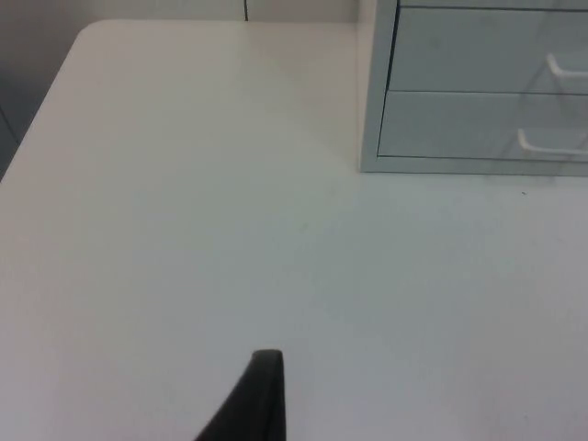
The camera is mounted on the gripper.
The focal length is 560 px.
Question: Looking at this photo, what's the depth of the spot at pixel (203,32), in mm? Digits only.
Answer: 728

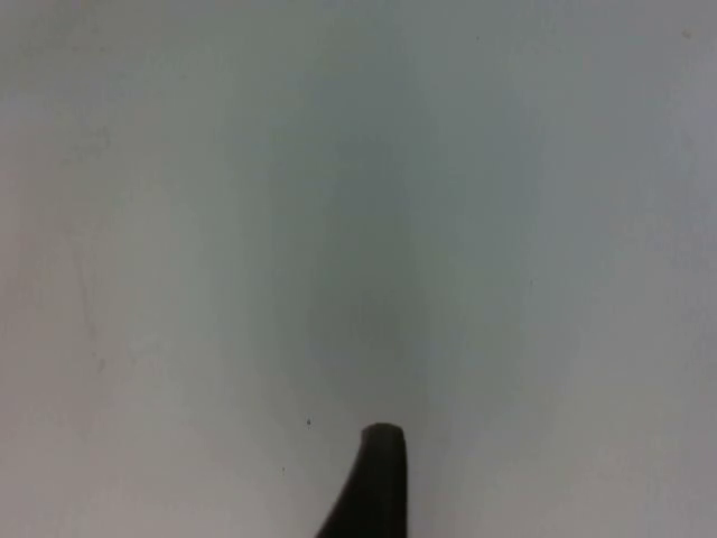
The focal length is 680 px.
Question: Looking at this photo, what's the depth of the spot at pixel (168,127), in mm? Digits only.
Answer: 405

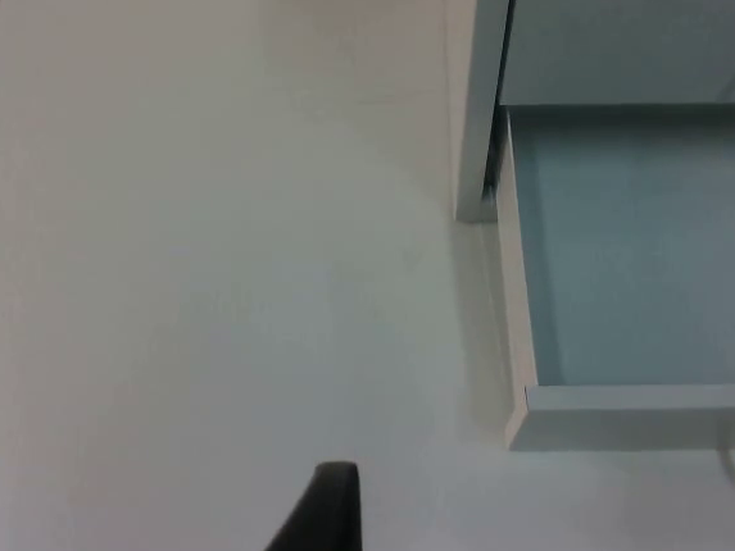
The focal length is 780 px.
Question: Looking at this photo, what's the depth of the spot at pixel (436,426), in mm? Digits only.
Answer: 421

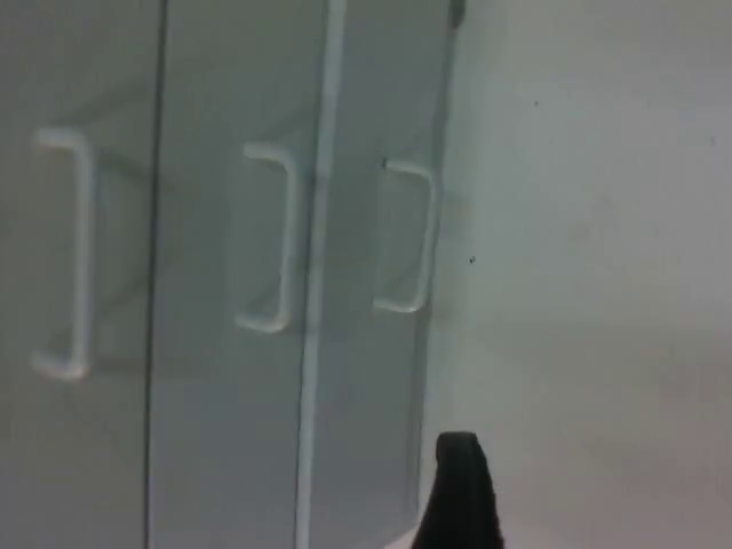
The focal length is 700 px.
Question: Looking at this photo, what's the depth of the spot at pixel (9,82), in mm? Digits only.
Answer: 195

